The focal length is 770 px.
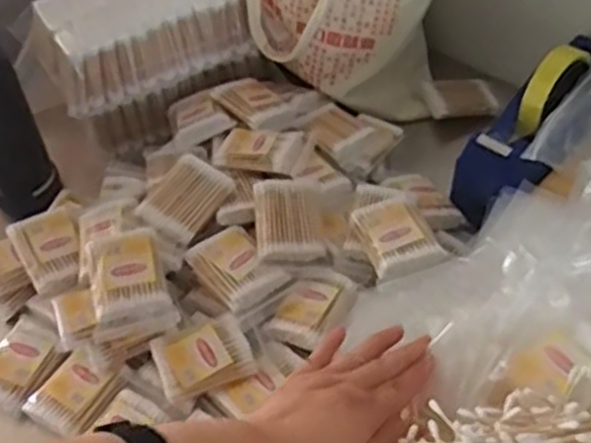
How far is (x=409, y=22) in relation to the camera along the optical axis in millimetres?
750

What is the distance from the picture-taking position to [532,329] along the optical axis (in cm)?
54.1

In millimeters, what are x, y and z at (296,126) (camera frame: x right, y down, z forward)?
(1, -94, 757)

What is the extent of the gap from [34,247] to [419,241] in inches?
13.05

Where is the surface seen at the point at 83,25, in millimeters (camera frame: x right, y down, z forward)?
(-202, -187, 735)

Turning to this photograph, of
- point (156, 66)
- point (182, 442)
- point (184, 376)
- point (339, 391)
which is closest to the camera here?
point (182, 442)

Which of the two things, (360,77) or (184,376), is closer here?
(184,376)

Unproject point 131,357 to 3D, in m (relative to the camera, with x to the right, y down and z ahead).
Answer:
(-0.131, 0.109, 0.618)

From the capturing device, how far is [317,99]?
0.806m

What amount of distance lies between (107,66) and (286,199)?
22.5 cm

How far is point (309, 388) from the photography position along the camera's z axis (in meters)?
0.497

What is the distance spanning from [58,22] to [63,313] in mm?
295

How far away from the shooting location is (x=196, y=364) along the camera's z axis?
23.51 inches

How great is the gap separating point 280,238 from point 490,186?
0.608ft

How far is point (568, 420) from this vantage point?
0.436 m

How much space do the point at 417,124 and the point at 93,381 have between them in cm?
43.0

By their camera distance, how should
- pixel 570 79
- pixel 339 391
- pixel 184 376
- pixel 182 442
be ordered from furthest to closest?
pixel 570 79 > pixel 184 376 > pixel 339 391 > pixel 182 442

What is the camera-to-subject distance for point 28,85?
2.774 ft

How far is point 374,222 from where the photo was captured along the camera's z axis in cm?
65.1

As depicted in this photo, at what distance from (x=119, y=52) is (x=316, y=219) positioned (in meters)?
0.249

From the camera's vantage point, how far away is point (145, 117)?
2.661 feet

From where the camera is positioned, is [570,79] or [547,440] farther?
[570,79]

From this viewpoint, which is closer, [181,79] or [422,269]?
[422,269]
